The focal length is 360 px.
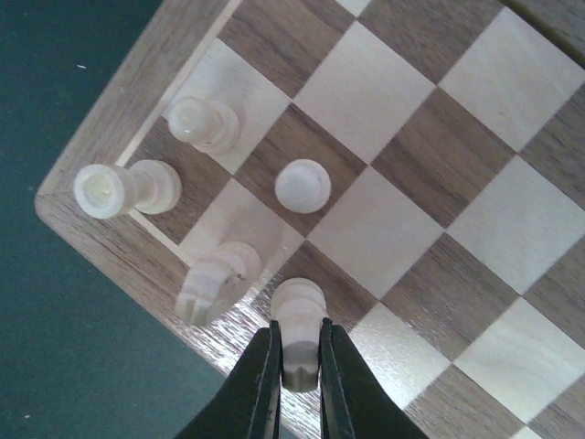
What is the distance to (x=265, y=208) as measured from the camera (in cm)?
11.4

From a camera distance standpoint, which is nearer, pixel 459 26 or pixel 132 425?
pixel 459 26

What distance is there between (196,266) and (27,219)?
0.368 ft

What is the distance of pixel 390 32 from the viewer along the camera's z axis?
0.103 metres

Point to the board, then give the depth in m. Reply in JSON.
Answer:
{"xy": [402, 92], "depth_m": 0.105}

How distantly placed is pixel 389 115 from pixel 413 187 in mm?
22

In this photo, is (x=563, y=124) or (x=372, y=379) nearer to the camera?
(x=372, y=379)

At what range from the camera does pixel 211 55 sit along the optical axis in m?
0.110

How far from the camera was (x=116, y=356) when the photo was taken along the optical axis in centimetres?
15.4

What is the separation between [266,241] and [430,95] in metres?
0.066

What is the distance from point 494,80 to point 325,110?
0.049 metres

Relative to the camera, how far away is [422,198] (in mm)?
108

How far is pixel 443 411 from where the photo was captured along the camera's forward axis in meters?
0.115

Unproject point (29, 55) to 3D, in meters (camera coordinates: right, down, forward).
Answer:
(-0.105, -0.067, 0.143)

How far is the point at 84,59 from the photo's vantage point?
140 mm

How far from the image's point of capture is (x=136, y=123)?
115mm

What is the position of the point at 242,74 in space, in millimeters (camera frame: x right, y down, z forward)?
(-14, -45, 110)

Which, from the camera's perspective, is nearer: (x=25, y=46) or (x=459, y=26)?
(x=459, y=26)
